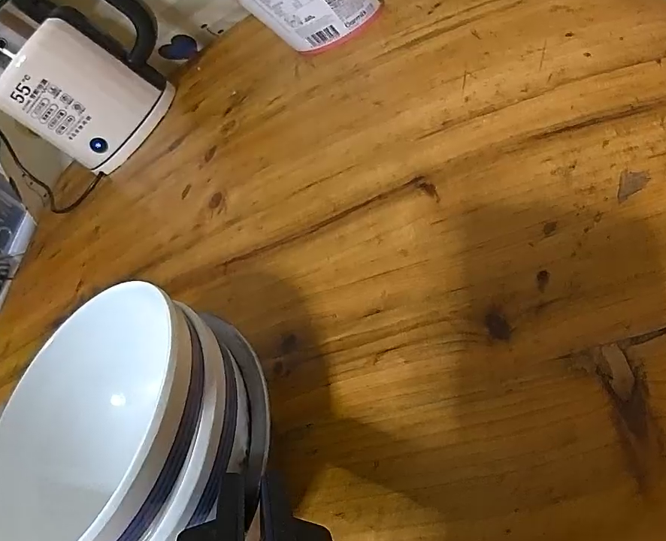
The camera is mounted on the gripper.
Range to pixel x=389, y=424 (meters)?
0.151 meters or so.

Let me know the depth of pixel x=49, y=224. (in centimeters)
Around 54.9 centimeters.

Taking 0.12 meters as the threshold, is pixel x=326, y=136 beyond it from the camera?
Yes.

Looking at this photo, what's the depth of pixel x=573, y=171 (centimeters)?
Pixel x=573, y=171 sits about 16.3 centimeters away.

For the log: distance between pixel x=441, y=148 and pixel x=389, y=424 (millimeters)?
roughly 128 millimeters

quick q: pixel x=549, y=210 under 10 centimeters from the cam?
No.

